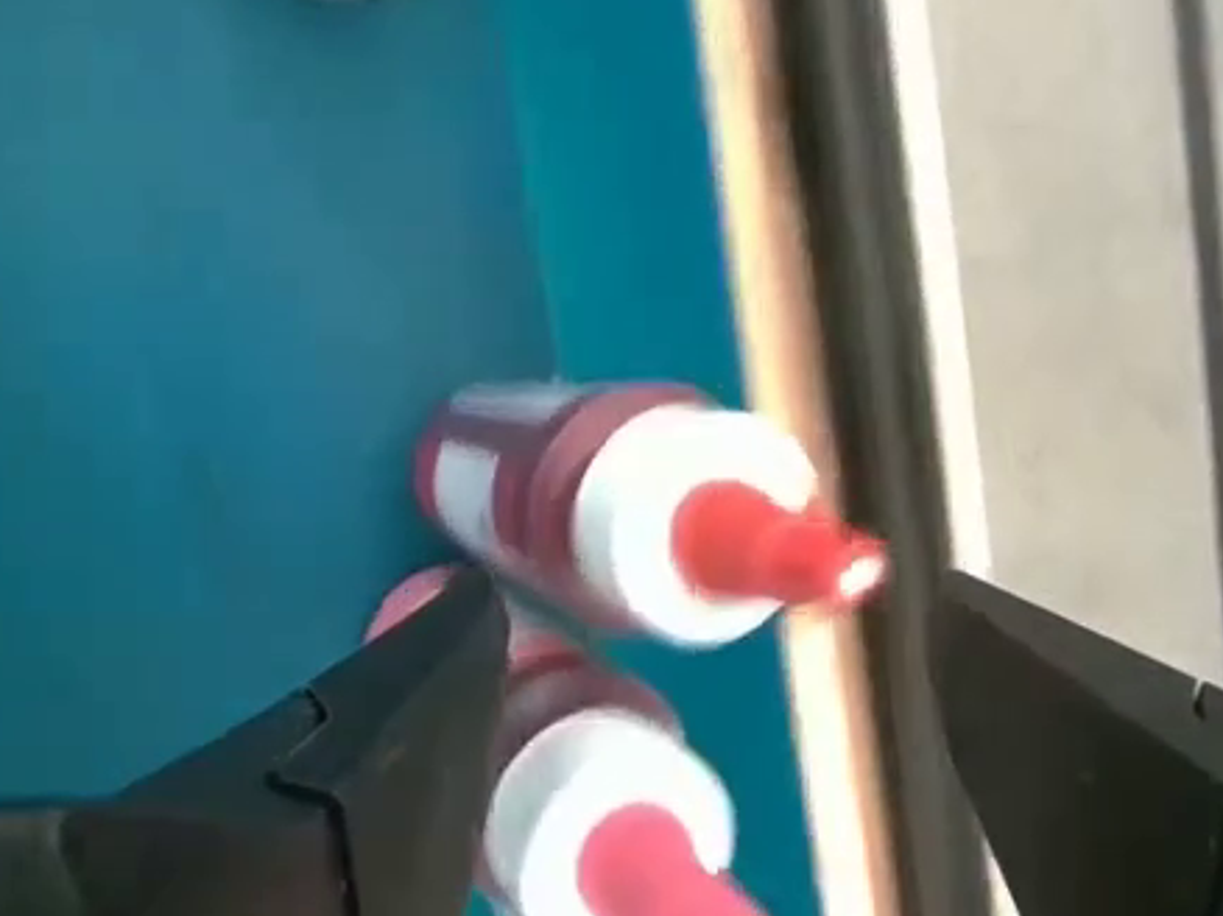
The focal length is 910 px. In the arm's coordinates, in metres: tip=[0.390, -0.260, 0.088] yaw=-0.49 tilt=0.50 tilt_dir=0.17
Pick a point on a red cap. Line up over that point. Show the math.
Red cap: pixel (755, 551)
Spot straight below the gripper: (719, 604)
Gap right in the image ≈ 0.001 m
Gap up in the image ≈ 0.007 m
Image right, in the arm's axes = (cos(yaw), sin(yaw)) = (cos(-0.49), sin(-0.49)) = (0.882, -0.471)
Image up, in the arm's axes = (-sin(yaw), cos(yaw)) = (0.471, 0.882)
Move = gap right × image right + gap up × image up = 0.001 × (0.882, -0.471) + 0.007 × (0.471, 0.882) = (0.004, 0.006) m
Target = tip + move = (0.390, -0.260) + (0.004, 0.006) = (0.394, -0.254) m
Distance to move = √(0.004² + 0.006²) = 0.007 m
Already lined up (within 0.02 m)? 0.007 < 0.02, so yes
